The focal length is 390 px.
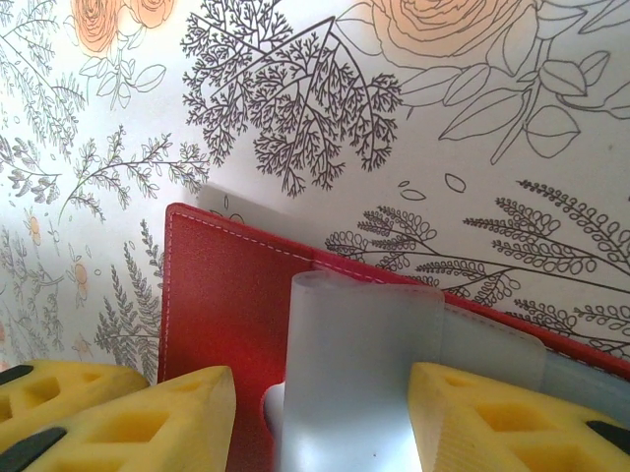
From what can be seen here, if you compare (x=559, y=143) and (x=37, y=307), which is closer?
(x=559, y=143)

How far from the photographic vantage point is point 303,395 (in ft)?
0.325

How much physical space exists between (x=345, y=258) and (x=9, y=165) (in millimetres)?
247

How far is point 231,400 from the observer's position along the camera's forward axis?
0.091 metres

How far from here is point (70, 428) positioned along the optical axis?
64mm

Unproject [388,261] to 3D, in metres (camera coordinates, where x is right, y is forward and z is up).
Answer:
(0.018, 0.099, -0.007)

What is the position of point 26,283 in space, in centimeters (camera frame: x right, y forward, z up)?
(-19.4, 25.2, -3.2)

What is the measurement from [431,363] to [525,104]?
0.059m

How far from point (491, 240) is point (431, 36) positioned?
4.7 cm

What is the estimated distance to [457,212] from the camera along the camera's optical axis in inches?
3.43

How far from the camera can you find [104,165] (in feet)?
0.564

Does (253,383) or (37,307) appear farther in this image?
(37,307)

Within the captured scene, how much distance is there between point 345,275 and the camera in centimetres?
10.1

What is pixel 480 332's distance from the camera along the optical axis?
8.6 cm

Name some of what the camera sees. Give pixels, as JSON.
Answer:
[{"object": "clear sleeve", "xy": [359, 354]}]

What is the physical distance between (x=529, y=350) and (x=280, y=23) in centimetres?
10.4

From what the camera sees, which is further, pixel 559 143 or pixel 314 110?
pixel 314 110

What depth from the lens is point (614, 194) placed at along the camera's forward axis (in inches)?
2.76
